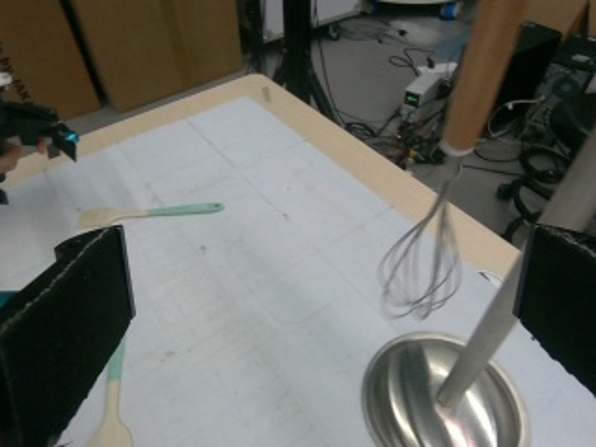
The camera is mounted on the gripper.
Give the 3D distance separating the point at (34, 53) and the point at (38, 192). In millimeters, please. About 1439 millimeters.
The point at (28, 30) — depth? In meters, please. About 1.596 meters.
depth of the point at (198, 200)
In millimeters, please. About 581 millimeters.
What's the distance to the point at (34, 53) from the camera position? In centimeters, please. About 165.0 centimeters.
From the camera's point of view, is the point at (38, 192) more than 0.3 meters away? Yes.
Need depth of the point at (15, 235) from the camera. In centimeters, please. About 54.0 centimeters.
